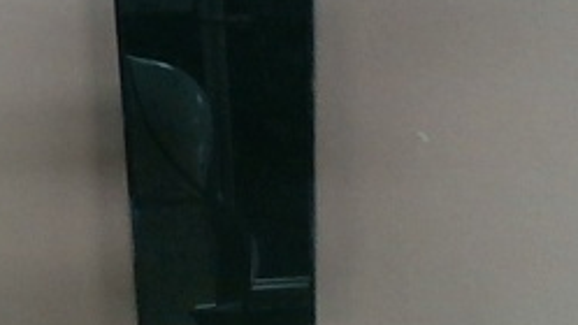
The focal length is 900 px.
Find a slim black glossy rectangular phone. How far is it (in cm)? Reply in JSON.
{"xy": [214, 31], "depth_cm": 32.1}
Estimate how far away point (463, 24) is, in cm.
33.5
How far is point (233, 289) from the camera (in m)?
0.357
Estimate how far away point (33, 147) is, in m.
0.341
